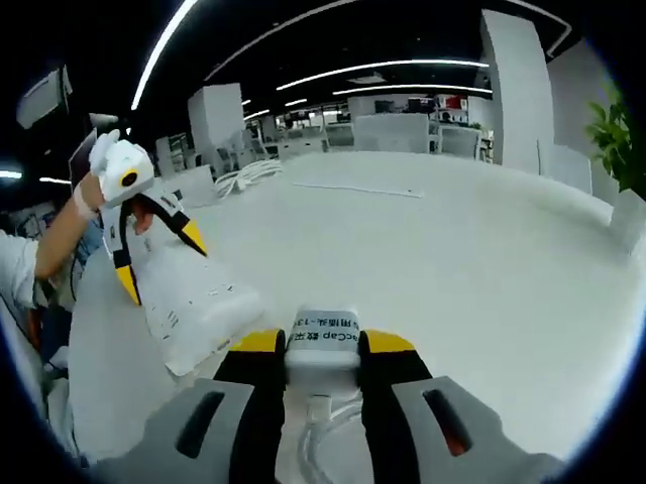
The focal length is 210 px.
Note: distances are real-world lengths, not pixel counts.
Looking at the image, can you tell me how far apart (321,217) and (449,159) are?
0.629 m

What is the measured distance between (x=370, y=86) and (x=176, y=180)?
15.744ft

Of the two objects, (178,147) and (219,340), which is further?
(178,147)

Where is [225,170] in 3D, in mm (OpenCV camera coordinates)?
(-2138, -1521, 4142)

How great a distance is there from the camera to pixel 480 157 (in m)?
1.620

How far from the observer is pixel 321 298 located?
17.1cm

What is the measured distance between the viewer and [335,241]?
24.8 cm

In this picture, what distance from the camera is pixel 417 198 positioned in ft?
1.109

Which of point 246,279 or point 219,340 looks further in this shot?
point 246,279

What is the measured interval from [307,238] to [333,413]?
0.203 meters

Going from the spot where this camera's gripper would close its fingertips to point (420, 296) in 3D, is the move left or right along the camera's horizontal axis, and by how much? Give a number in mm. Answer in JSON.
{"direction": "right", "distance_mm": 67}

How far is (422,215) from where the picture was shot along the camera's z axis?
281mm

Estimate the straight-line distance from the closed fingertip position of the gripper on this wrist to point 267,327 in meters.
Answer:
0.059

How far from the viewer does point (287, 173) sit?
0.639m

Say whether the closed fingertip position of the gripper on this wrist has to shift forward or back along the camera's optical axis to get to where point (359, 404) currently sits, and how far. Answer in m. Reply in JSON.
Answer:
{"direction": "back", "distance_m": 0.035}

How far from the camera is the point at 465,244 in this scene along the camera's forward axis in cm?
20.4

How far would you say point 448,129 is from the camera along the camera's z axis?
1.536 meters

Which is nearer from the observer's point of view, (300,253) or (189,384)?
(189,384)

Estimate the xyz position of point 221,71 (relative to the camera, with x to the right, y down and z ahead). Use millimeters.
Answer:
(-2157, -3590, 3047)

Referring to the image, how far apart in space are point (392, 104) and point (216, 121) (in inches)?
162.83

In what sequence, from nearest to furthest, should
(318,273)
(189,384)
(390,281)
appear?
(189,384)
(390,281)
(318,273)

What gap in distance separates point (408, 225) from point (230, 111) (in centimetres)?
537.1

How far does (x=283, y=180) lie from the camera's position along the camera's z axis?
1.855 ft

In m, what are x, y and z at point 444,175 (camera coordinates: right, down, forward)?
(0.302, -0.161, 0.455)

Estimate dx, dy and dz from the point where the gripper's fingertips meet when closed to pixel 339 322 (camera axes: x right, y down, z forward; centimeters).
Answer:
(-0.3, -1.3, -2.3)

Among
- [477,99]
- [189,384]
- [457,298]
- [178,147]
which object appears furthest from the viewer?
[178,147]

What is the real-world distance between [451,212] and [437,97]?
529.9 centimetres
